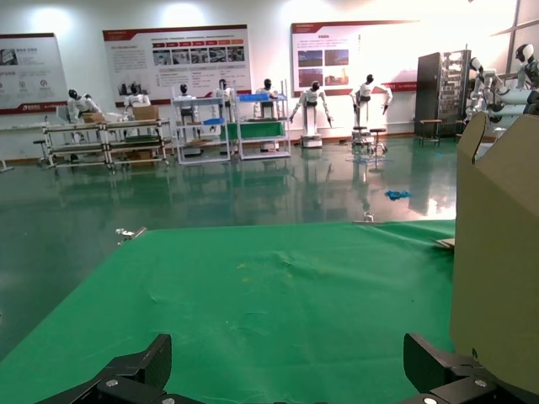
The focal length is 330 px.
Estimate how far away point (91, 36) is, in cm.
550.5
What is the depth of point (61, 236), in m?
2.864
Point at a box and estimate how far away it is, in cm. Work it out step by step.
Position in the image: (148, 113)
Opposite edges: (133, 112), (158, 112)
Span in the image = 158 - 133 = 25 px
Real span ≈ 38.0 cm
Distance from the camera = focal length * real span / span in the image = 330 * 38.0 / 25 = 501.6 cm
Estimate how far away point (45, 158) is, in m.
5.638
